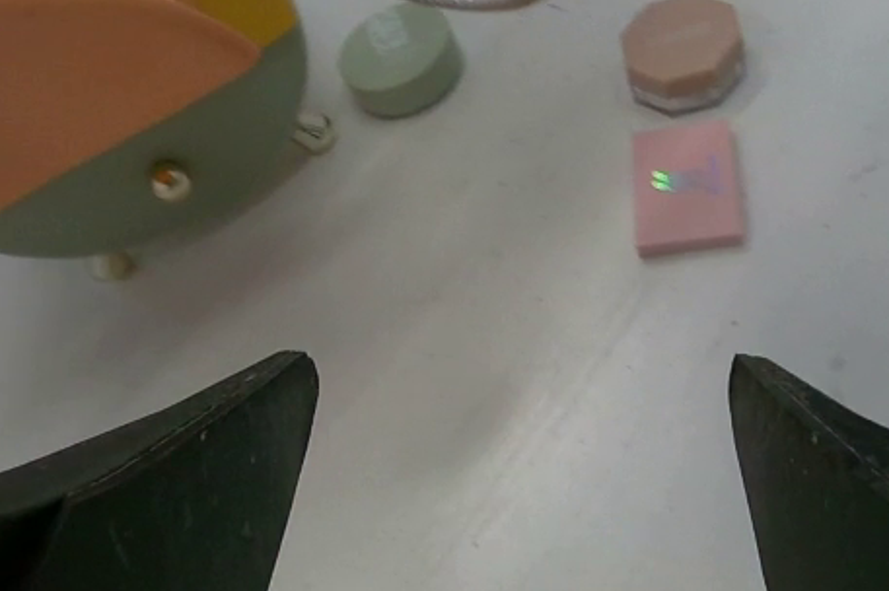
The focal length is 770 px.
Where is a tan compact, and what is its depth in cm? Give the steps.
Location: (679, 53)
Edge pixels: (626, 65), (744, 41)
Size in the image = sqrt((744 - 626)**2 + (65 - 41)**2) = 120 px
Physical size ~ 6.3 cm
Distance = focal length * physical size / size in the image = 770 * 6.3 / 120 = 40.4 cm
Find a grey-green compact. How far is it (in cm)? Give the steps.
Location: (401, 57)
Edge pixels: (347, 84), (454, 38)
Size in the image = sqrt((454 - 347)**2 + (84 - 38)**2) = 116 px
Physical size ~ 7.2 cm
Distance = focal length * physical size / size in the image = 770 * 7.2 / 116 = 47.8 cm
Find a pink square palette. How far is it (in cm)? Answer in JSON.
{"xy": [689, 189], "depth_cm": 38.8}
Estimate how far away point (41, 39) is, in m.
0.24
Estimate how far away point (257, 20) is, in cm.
38.8
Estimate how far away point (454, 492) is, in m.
0.35
